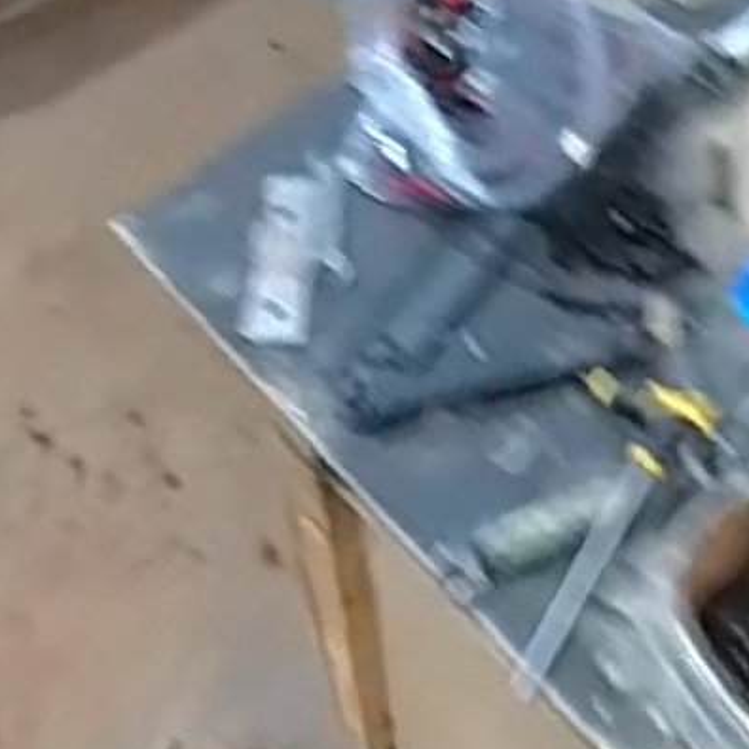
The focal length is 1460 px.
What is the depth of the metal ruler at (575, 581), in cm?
77.9
